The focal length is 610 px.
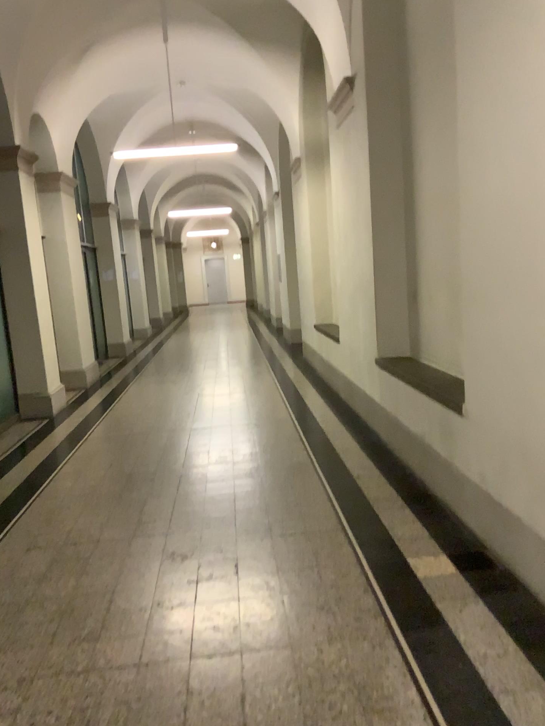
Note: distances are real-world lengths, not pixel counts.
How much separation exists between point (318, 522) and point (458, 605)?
1.11 metres

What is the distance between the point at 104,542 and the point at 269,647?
57.3 inches

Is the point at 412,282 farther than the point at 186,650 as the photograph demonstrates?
Yes

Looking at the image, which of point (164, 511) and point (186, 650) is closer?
point (186, 650)

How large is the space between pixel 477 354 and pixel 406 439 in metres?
1.57

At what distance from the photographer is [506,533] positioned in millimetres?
2835

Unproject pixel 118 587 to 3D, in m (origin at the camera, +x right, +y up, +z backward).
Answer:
(-0.75, -1.10, -2.96)

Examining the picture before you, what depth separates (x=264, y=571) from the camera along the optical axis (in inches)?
119

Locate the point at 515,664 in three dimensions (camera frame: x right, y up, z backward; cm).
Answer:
(87, -109, -220)

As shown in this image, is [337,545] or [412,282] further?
[412,282]

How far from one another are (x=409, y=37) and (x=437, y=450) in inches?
115

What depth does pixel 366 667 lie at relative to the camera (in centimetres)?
224

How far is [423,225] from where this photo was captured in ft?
14.7

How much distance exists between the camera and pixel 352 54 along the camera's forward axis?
4.85m

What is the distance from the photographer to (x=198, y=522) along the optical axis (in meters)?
3.67

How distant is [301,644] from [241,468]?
229 centimetres

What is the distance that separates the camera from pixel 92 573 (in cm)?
312

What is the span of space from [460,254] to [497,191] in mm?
494

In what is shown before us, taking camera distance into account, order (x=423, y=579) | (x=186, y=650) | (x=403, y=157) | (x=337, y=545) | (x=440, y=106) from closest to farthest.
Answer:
(x=186, y=650) → (x=423, y=579) → (x=337, y=545) → (x=440, y=106) → (x=403, y=157)

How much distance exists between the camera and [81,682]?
2290mm

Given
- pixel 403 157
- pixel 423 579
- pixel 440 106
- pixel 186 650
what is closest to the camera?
pixel 186 650

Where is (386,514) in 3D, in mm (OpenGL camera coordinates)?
(679, -898, -3612)

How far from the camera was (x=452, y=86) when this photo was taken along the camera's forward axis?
3368 mm
